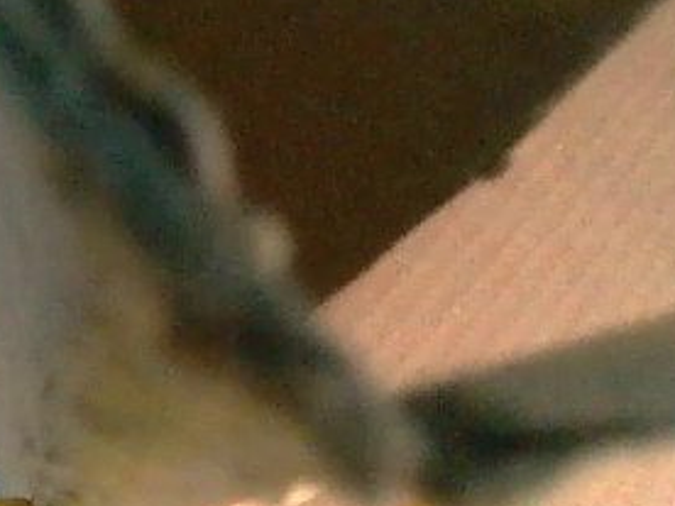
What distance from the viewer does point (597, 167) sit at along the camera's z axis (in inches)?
9.74

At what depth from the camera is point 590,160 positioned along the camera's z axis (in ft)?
0.81

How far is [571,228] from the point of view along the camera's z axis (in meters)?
0.24

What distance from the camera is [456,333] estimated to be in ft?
0.72

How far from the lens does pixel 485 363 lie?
22.2cm

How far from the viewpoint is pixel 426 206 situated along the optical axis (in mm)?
220

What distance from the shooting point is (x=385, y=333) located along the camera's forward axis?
0.21 m

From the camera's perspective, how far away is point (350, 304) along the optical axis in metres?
0.21

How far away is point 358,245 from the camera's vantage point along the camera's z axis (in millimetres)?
210
